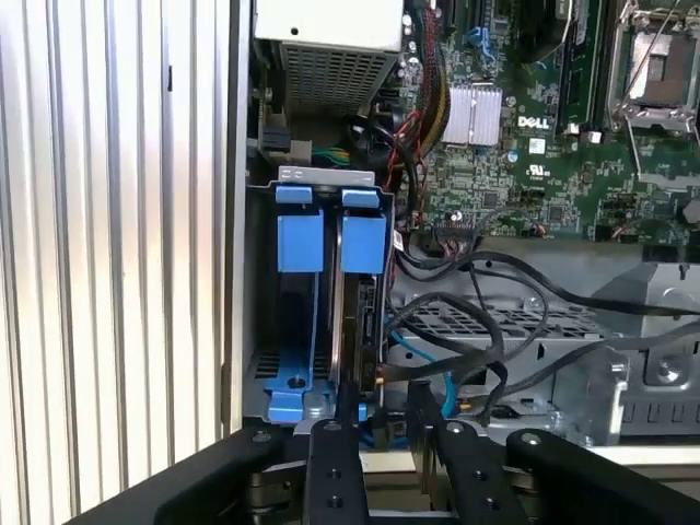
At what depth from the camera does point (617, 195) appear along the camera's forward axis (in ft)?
1.181

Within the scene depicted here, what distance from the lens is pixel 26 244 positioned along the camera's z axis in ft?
1.058

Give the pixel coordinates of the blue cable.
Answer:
[421,356]

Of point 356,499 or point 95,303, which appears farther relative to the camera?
point 95,303

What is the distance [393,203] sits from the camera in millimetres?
202

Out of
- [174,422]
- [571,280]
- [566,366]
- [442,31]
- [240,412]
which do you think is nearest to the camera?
[240,412]

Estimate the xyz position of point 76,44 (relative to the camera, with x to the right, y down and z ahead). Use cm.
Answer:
(-20.3, -16.6, 31.8)

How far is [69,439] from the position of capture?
343mm

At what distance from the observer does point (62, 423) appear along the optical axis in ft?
1.117

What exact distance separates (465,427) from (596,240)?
309 millimetres

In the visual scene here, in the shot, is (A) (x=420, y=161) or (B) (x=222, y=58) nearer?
(A) (x=420, y=161)

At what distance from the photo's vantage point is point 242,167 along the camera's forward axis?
179 mm

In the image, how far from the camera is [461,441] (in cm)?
10.8

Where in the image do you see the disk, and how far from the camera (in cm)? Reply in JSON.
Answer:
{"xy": [352, 327], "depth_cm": 21.2}

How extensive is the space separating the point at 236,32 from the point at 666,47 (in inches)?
13.98

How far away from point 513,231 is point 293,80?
8.45 inches

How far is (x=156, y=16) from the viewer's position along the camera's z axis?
1.068 ft

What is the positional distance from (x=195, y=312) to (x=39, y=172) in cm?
15.4

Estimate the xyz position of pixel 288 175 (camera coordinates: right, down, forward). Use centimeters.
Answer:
(-2.7, -4.1, 19.3)
